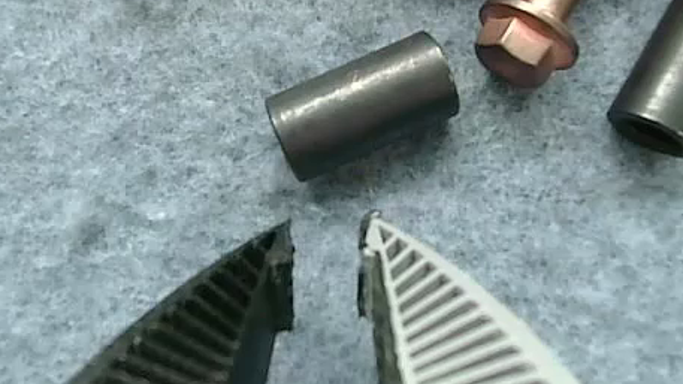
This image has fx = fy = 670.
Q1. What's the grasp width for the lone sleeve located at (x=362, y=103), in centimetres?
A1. 1.7 centimetres

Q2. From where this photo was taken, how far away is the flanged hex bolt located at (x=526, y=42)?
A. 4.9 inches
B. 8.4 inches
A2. A

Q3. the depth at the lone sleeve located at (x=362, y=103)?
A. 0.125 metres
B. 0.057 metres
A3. A

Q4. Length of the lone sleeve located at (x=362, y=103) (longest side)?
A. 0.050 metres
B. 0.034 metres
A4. B

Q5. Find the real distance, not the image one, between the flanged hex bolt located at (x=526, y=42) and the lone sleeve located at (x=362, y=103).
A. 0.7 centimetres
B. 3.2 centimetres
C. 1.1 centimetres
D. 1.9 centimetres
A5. B

